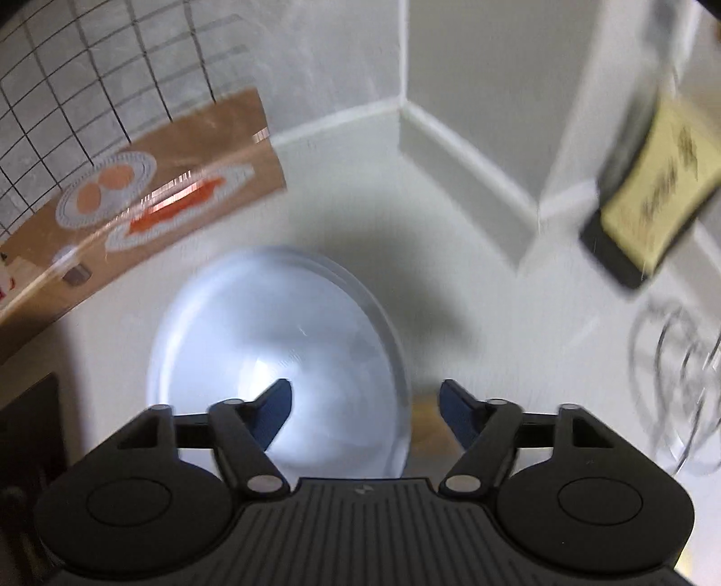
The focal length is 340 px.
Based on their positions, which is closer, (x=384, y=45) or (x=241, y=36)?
(x=241, y=36)

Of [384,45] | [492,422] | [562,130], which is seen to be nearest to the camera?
[492,422]

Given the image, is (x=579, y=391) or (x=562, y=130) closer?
(x=562, y=130)

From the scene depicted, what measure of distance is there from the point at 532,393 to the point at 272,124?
304 millimetres

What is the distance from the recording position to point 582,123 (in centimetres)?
15.2

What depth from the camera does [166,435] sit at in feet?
0.209

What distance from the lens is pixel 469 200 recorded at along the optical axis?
0.276m

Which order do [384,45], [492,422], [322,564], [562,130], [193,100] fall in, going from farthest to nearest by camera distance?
1. [384,45]
2. [193,100]
3. [562,130]
4. [492,422]
5. [322,564]

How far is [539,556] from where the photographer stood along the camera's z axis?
0.109 ft

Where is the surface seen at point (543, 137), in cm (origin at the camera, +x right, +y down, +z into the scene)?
(12.0, -11.4, 18.1)

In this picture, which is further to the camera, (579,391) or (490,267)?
(490,267)

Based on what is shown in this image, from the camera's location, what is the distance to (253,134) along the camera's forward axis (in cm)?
25.7

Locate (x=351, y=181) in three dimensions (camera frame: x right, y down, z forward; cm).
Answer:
(-1.4, -12.4, 31.6)

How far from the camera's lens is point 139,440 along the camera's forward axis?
63 millimetres

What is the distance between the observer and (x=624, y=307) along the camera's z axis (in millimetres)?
233

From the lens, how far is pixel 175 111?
20.0 centimetres

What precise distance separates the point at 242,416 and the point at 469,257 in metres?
0.229

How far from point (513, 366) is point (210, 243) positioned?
280 mm

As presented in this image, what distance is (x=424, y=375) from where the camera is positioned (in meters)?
0.222

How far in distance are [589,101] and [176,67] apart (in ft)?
0.922

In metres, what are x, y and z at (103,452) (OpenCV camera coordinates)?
(-0.058, 0.032, 0.052)

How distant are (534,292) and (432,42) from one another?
227 millimetres

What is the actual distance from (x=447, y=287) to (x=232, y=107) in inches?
9.05
